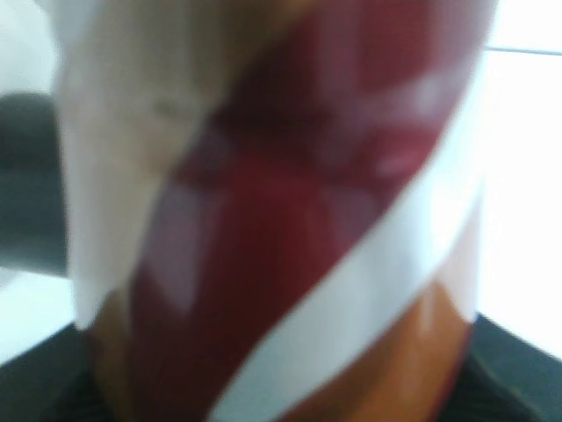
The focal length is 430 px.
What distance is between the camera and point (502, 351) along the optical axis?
72 millimetres

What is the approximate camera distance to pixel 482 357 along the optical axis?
71 millimetres

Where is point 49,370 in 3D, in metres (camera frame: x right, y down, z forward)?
(-0.037, 0.028, 0.068)

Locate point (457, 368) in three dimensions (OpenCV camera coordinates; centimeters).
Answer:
(2.7, 2.7, 6.8)

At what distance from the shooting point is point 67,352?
0.074 m

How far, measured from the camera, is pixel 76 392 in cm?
6.2

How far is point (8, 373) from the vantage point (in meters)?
0.068

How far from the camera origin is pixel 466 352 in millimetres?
72

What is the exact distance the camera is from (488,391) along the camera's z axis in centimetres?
6.0

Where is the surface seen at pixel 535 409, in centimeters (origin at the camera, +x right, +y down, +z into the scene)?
(3.2, 2.7, 5.5)

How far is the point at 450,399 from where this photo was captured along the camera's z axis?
69mm

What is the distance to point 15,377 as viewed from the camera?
0.217ft

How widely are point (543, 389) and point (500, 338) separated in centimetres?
1.6
